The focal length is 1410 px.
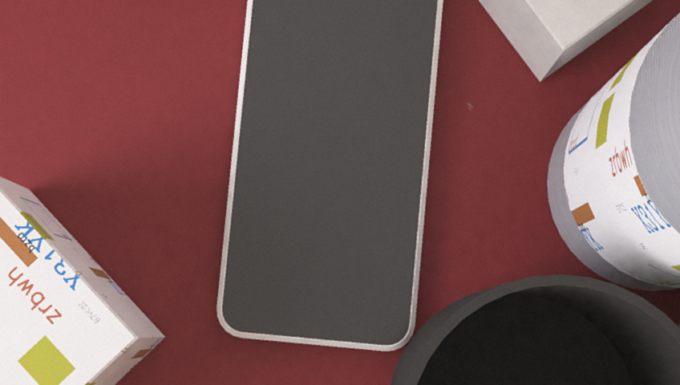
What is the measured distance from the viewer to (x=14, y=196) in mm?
459

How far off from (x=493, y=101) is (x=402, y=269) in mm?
71

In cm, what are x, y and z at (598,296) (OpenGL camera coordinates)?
(7.7, -3.1, -41.8)

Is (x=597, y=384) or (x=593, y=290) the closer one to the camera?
(x=593, y=290)

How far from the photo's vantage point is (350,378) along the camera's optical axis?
1.657 feet

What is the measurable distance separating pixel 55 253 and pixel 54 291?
0.040ft

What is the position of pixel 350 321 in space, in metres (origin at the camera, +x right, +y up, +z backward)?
(0.004, -0.045, -0.499)

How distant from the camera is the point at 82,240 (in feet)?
1.675

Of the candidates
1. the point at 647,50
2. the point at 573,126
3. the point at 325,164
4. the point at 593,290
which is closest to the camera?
the point at 647,50

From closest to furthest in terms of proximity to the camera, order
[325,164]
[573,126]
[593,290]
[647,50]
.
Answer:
[647,50], [593,290], [573,126], [325,164]

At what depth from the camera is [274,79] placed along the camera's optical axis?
508mm

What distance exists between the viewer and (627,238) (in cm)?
41.4

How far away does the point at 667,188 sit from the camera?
13.35 inches

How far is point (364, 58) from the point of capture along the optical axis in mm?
508

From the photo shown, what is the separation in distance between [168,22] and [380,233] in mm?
110

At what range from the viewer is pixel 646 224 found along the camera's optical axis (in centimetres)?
38.0

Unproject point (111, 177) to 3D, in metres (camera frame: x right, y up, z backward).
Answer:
(-0.083, 0.005, -0.513)

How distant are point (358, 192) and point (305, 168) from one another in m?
0.021

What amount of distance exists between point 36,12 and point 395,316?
0.172 m

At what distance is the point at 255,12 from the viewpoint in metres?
0.510

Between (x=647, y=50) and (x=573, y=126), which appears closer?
(x=647, y=50)

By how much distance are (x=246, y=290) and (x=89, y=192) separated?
68 millimetres
